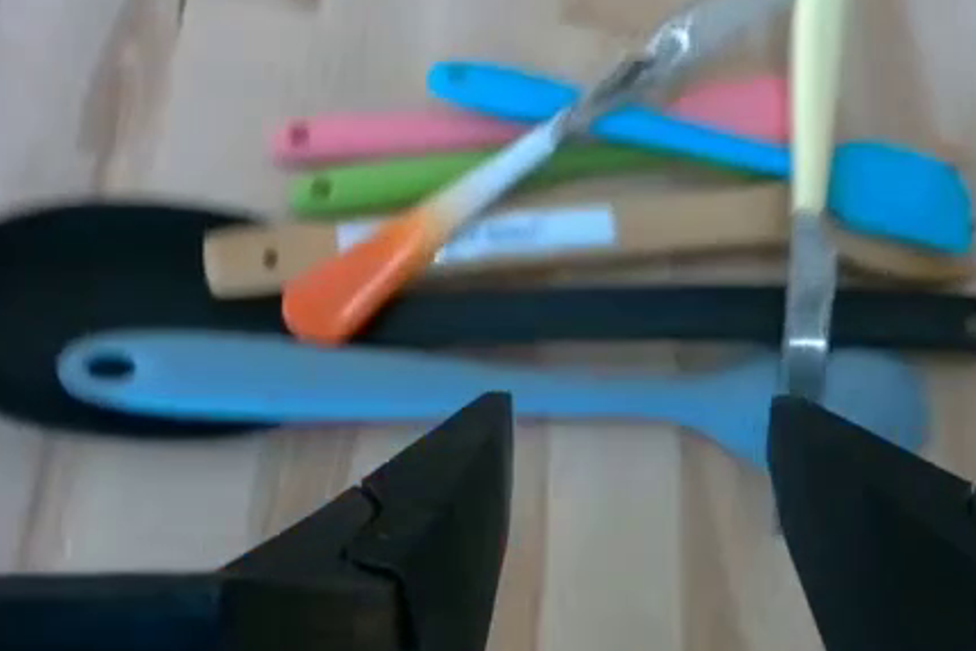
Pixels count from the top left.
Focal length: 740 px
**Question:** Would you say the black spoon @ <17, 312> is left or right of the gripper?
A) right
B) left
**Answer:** B)

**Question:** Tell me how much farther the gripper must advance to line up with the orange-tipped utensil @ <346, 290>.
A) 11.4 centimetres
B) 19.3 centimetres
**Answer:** A)

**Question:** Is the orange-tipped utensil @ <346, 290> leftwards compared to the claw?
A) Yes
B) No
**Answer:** A)

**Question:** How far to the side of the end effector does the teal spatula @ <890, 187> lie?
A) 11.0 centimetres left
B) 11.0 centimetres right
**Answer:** B)

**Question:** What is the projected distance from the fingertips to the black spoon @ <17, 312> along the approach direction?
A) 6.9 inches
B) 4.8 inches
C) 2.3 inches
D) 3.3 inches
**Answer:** D)

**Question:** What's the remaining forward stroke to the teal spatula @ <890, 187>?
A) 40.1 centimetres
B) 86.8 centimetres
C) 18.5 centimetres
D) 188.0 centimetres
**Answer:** C)

